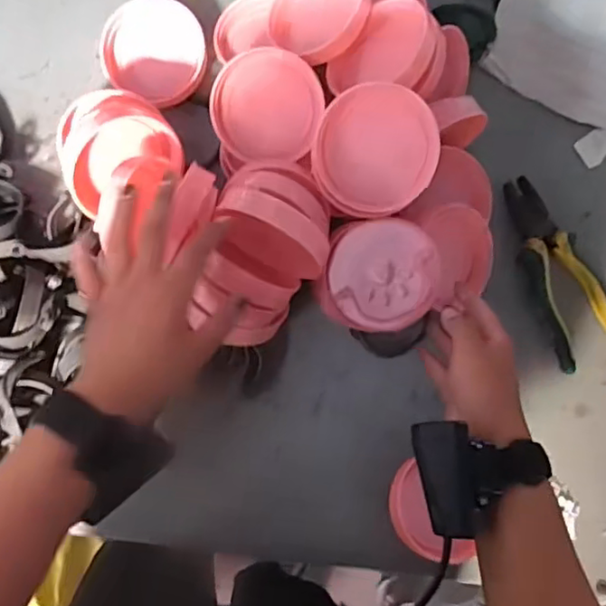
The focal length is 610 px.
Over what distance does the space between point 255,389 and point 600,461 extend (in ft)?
1.13

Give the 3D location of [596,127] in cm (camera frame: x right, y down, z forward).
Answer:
(30.5, -18.2, 63.7)

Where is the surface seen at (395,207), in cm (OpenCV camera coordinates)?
(7.6, -7.8, 50.1)

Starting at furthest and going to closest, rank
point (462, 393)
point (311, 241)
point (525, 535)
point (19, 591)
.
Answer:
point (311, 241) → point (462, 393) → point (525, 535) → point (19, 591)

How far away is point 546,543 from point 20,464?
308 millimetres

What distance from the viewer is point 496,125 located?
0.62 m

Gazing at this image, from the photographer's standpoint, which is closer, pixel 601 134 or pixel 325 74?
pixel 325 74

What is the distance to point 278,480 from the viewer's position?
56.9 centimetres

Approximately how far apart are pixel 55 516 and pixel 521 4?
0.61 m

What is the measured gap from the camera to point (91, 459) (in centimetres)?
35.6

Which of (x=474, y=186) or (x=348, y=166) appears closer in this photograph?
(x=348, y=166)

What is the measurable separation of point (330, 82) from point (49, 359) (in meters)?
0.35

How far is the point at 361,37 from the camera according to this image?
1.776ft

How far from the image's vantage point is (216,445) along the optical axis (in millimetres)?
551

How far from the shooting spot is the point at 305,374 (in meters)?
0.58

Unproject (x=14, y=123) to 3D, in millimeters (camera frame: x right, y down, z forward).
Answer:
(-271, -169, 581)

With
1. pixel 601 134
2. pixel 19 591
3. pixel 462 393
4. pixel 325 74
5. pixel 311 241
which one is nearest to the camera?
pixel 19 591

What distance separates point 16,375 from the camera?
50.3 centimetres

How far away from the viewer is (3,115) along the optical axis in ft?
1.91

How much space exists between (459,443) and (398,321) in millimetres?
160

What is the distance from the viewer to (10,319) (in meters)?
0.51

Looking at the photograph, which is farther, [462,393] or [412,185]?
[412,185]

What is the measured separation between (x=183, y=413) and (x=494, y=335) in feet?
0.89
